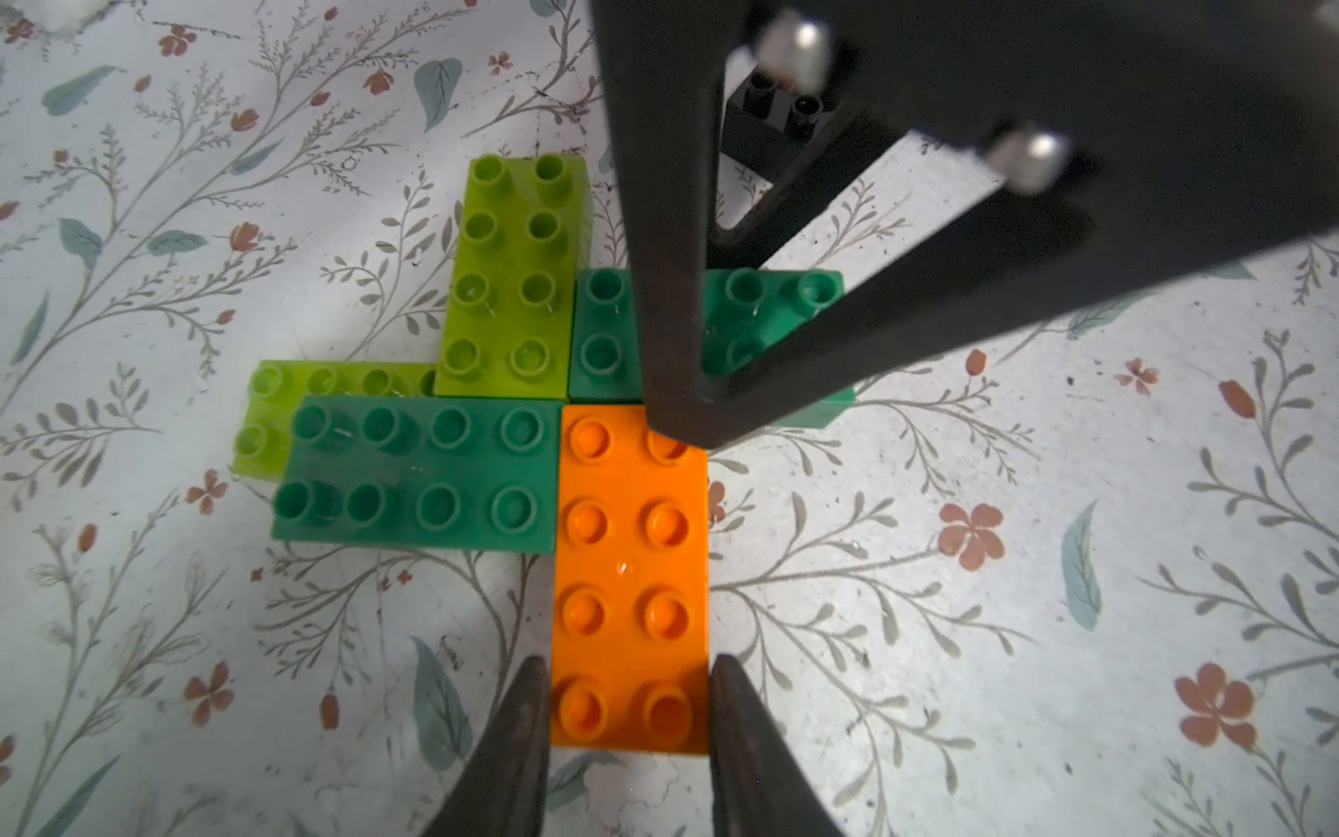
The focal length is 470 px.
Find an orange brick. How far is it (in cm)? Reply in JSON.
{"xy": [630, 591], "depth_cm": 8.6}
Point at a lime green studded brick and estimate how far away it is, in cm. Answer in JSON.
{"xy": [523, 254], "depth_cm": 10.9}
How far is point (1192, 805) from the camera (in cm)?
10.9
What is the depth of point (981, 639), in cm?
12.0
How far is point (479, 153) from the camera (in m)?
0.171
